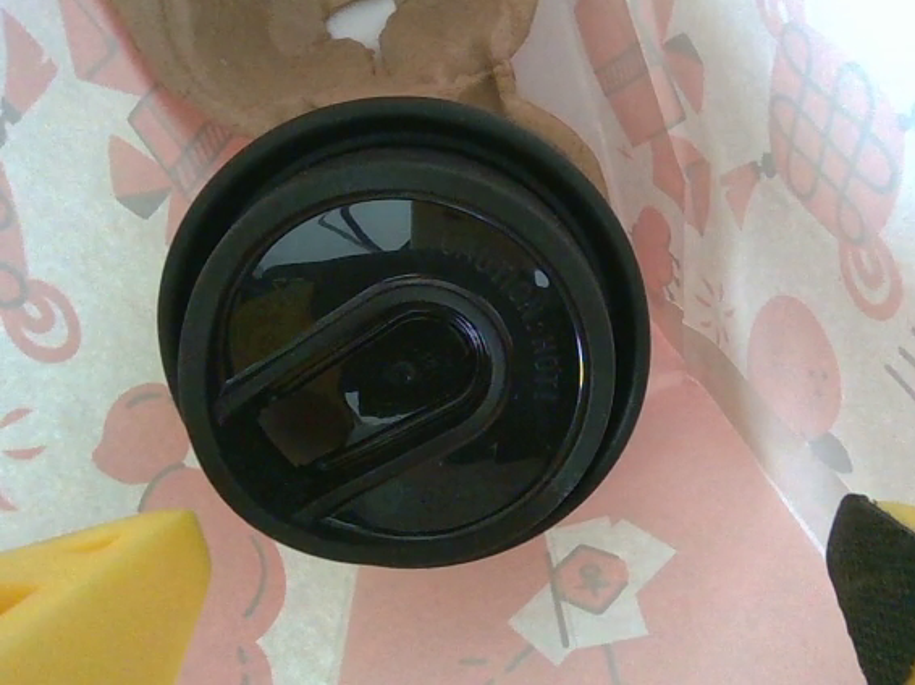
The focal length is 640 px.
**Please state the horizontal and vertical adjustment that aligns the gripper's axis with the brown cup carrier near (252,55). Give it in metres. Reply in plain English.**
The sideways and vertical offset from the gripper's axis to the brown cup carrier near (252,55) is 0.086 m to the left and 0.053 m up.

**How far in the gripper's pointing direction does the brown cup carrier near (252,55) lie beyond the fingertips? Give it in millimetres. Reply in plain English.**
In the gripper's forward direction, the gap from the tips to the brown cup carrier near (252,55) measures 151 mm.

